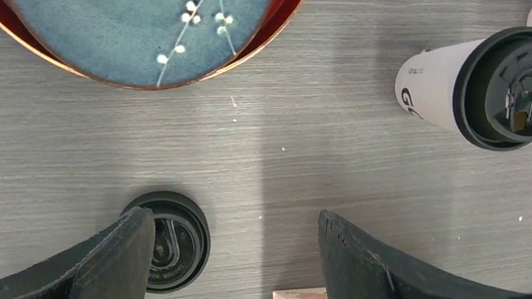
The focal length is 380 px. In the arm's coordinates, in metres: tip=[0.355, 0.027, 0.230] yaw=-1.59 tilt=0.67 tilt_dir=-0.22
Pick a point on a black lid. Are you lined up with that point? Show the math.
Black lid: pixel (505, 83)
Going straight down, the gripper lands at: (200, 137)
Offset right in the picture ≈ 0.202 m
Offset up in the picture ≈ 0.051 m
Picture right, in the arm's axes = (cos(yaw), sin(yaw)) = (cos(-1.59), sin(-1.59)) = (-0.019, -1.000)
Picture up, in the arm's axes = (-sin(yaw), cos(yaw)) = (1.000, -0.019)
Move = offset right × picture right + offset up × picture up = 0.202 × (-0.019, -1.000) + 0.051 × (1.000, -0.019) = (0.047, -0.203) m
New position = tip + move = (0.355, 0.027) + (0.047, -0.203) = (0.402, -0.176) m
Distance to move = √(0.047² + (-0.203)²) = 0.208 m
Lined up (within 0.02 m)? 0.208 ≥ 0.02, so no
